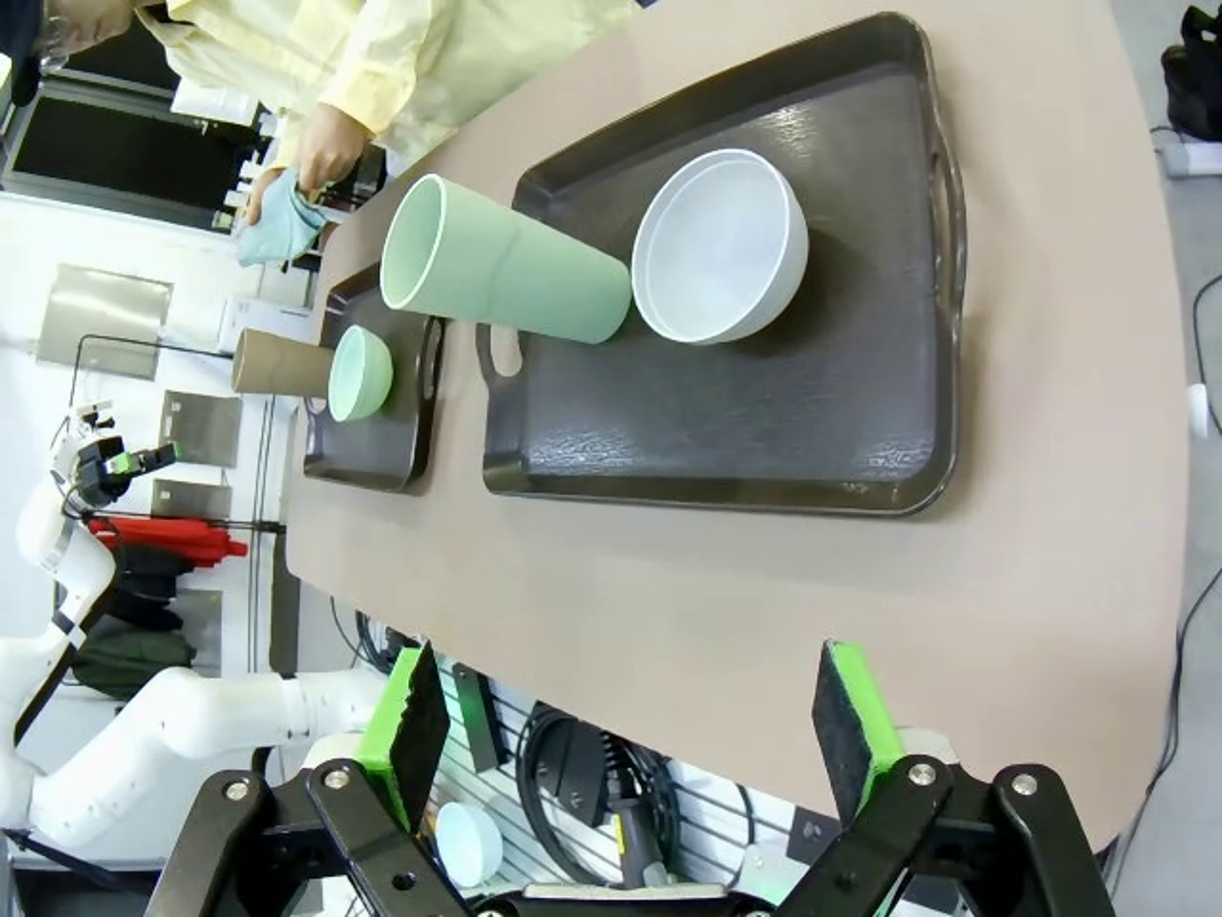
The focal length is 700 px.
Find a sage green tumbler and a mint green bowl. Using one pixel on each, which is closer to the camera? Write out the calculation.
Sage green tumbler: at (464, 256), depth ~ 38.5 cm
Mint green bowl: at (363, 367), depth ~ 72.3 cm
Compare the depths: 38.5 < 72.3
Closer: sage green tumbler
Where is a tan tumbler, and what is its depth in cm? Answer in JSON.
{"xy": [273, 363], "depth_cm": 80.3}
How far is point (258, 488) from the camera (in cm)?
373.5
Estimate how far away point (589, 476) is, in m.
0.507
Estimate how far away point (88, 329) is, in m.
2.980
